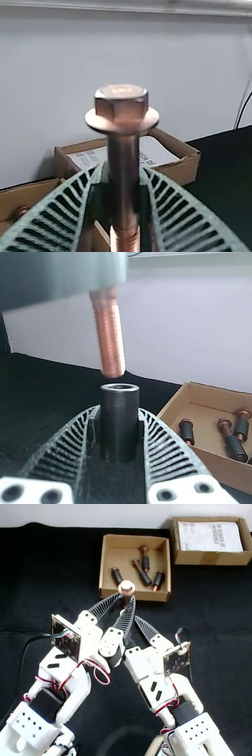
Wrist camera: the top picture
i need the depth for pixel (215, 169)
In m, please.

0.707

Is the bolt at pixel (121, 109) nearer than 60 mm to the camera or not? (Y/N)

N.

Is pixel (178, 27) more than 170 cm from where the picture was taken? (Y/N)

N.

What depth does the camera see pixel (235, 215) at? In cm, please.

55.8

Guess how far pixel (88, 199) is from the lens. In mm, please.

111

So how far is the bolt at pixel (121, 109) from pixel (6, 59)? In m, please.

0.455

